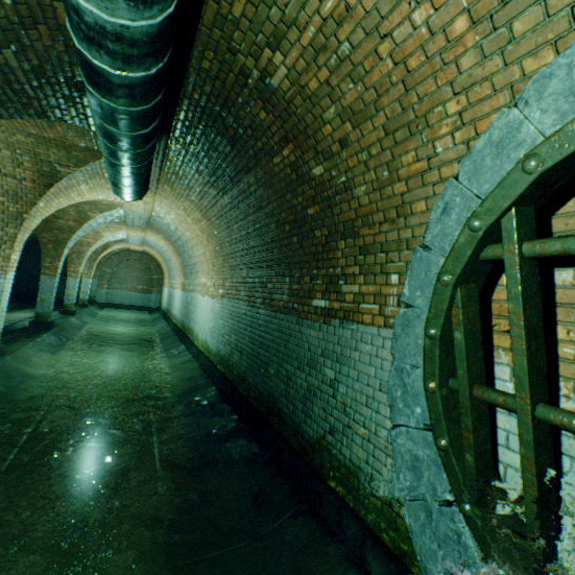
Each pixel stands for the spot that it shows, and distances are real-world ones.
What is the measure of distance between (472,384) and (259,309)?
434 cm

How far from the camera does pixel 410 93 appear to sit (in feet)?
7.44

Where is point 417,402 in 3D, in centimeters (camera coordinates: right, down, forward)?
(84, 73, 218)

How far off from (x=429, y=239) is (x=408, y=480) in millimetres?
1548

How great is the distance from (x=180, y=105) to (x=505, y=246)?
4298 millimetres

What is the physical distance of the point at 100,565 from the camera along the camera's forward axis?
2.99 metres

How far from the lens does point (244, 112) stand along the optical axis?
3.81 m

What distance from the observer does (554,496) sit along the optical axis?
1.56 metres

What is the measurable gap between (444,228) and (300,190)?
2.29 m

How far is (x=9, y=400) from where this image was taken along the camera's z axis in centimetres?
584

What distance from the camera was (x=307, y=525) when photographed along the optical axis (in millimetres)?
3195

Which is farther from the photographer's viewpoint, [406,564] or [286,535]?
[286,535]

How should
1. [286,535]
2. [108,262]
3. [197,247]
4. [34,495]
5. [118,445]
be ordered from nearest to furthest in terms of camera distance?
[286,535]
[34,495]
[118,445]
[197,247]
[108,262]

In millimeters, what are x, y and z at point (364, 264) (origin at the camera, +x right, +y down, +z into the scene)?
(745, -226, 3217)

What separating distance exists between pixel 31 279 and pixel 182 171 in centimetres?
2372

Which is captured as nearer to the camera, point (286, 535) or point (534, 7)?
point (534, 7)

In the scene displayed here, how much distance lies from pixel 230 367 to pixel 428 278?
5607 mm

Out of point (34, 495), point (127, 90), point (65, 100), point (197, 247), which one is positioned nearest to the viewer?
point (127, 90)

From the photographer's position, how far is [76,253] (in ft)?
52.6

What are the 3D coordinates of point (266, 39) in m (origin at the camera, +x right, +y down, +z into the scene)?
(-0.18, -2.12, 2.78)

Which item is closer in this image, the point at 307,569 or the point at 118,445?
the point at 307,569

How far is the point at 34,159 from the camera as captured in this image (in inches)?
251

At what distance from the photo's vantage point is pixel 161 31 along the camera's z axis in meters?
1.97
